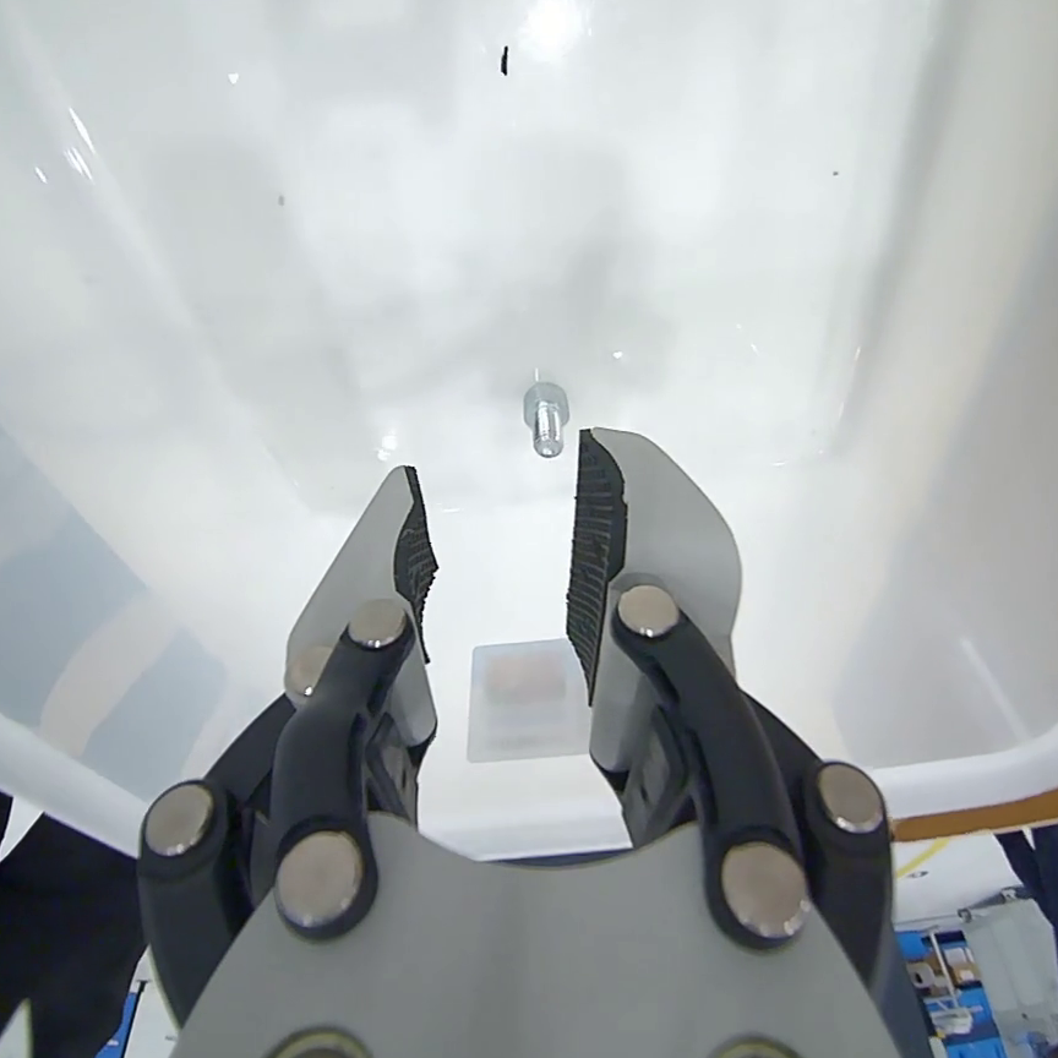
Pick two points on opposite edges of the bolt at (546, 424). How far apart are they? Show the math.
True size ≈ 2.1 cm
Endpoints: (546, 382), (546, 458)
Size in pixels = 458 − 382 = 76 px
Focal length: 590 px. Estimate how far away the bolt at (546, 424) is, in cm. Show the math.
Depth = focal length × true size / size in pixels = 590 × 2.1 / 76 = 16.3 cm
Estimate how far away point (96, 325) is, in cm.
14.0
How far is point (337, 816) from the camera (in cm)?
6.3
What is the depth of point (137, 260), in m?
0.14
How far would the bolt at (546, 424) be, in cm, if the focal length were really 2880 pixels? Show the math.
Depth = focal length × true size / size in pixels = 2880 × 2.1 / 76 = 79.6 cm
